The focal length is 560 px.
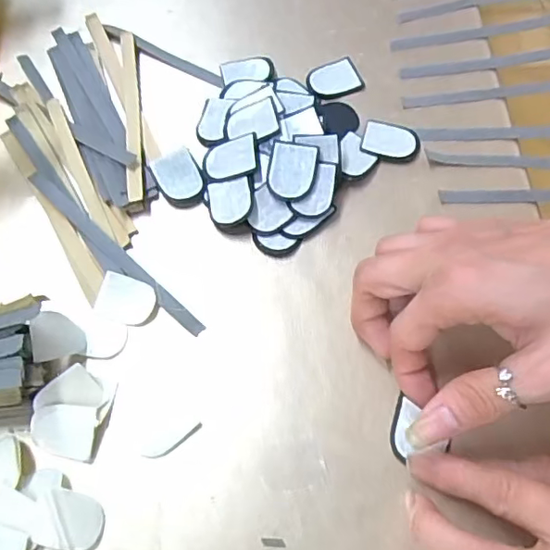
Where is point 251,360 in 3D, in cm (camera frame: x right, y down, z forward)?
(-1.2, 4.3, 27.8)

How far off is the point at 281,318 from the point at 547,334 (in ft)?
0.413

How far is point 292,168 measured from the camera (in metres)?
0.310

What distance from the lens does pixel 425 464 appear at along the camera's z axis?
0.801 feet

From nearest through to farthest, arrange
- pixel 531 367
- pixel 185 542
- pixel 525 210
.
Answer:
pixel 531 367
pixel 185 542
pixel 525 210

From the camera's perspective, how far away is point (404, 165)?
32.8 cm

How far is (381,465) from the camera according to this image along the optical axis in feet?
0.841

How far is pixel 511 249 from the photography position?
0.749 ft

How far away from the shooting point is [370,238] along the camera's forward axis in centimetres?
31.0

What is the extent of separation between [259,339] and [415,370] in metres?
0.078

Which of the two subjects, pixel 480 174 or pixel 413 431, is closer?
pixel 413 431

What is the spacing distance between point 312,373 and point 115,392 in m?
0.097

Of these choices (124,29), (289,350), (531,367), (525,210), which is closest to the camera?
(531,367)

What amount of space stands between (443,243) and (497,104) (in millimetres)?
154

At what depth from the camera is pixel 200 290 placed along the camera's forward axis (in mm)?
295

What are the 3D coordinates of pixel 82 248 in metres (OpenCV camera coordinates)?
(-0.104, -0.014, 0.301)

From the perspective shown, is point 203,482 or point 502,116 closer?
point 203,482

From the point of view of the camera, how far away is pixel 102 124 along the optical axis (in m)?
0.339

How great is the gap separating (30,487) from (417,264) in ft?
0.655

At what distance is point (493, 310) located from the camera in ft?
0.716

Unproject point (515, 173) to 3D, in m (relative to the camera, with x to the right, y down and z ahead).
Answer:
(0.139, -0.059, 0.324)

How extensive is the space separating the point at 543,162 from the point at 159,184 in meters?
0.226
